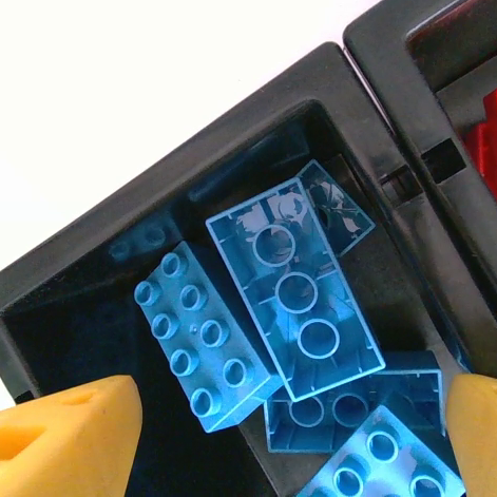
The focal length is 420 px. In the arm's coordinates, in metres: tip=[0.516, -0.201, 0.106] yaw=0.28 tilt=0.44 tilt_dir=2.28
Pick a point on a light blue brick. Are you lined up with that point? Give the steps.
Light blue brick: at (346, 225)
Spot straight below the gripper: (313, 351)
Error right in the image ~ 0.009 m
Error up in the image ~ 0.039 m
Image right, in the arm's axes = (cos(yaw), sin(yaw)) = (cos(0.28), sin(0.28)) = (0.961, 0.276)
Image up, in the arm's axes = (-sin(yaw), cos(yaw)) = (-0.276, 0.961)
Move = error right * image right + error up * image up = 0.009 * (0.961, 0.276) + 0.039 * (-0.276, 0.961) = (-0.002, 0.040) m
Target = tip + move = (0.516, -0.201) + (-0.002, 0.040) = (0.514, -0.161) m
Length of the move = sqrt((-0.002)**2 + 0.040**2) = 0.040 m
Lined up (within 0.02 m)? 0.040 >= 0.02, so no
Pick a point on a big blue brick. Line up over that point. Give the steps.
Big blue brick: at (317, 423)
Spot straight below the gripper: (313, 351)
Error right in the image ~ -0.002 m
Error up in the image ~ -0.032 m
Image right, in the arm's axes = (cos(yaw), sin(yaw)) = (cos(0.28), sin(0.28)) = (0.961, 0.276)
Image up, in the arm's axes = (-sin(yaw), cos(yaw)) = (-0.276, 0.961)
Move = error right * image right + error up * image up = -0.002 * (0.961, 0.276) + (-0.032) * (-0.276, 0.961) = (0.007, -0.031) m
Target = tip + move = (0.516, -0.201) + (0.007, -0.031) = (0.523, -0.232) m
Length of the move = sqrt(0.007**2 + (-0.031)**2) = 0.032 m
Already lined up (within 0.02 m)? 0.032 >= 0.02, so no
